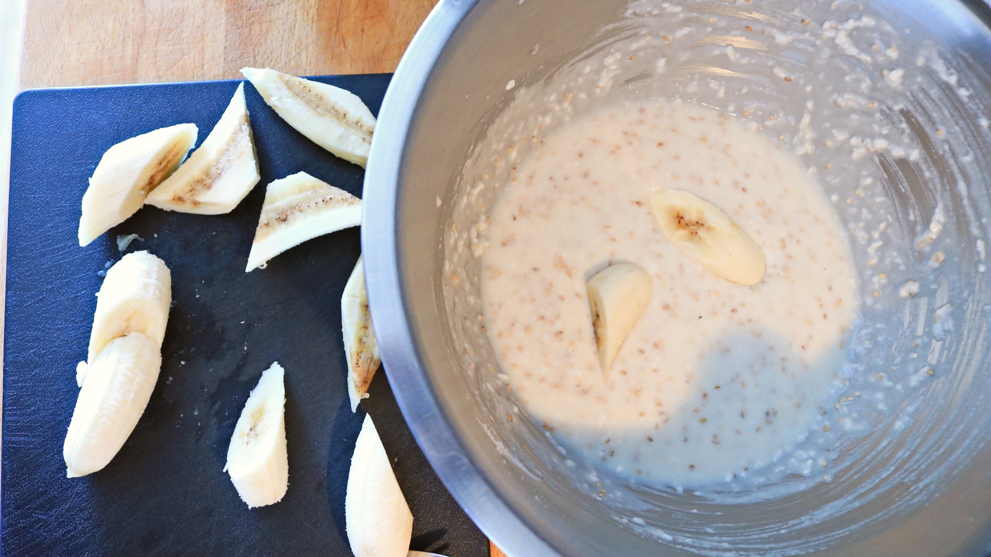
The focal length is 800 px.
Question: Give me the longest visible dimension of the banana with brown spot at pixel [318, 112]. Measure in centimetres.
Answer: About 5.4 cm.

Question: How long is the diagonal cut banana slice at pixel [358, 336] please, in centimetres?
Answer: About 5.5 cm.

